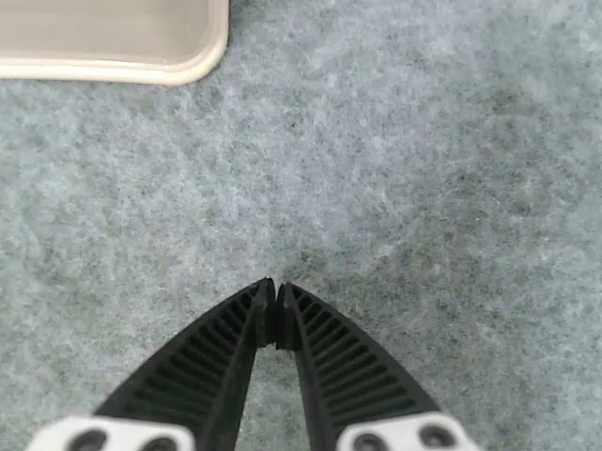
The real-world distance between point [253, 254] and point [94, 324] is approximately 6 centimeters.
Point [541, 113] and point [594, 24] sit about 4 centimeters from each other.
In this photo, of point [133, 396] and point [94, 324], the one closer to the camera is point [133, 396].
Between point [594, 24] and point [390, 379], the one that lies farther from the camera is point [594, 24].
The distance of point [298, 218] from point [133, 396] is about 8 centimeters.
Relative to the camera, point [541, 113] sits at a depth of 15 centimeters.
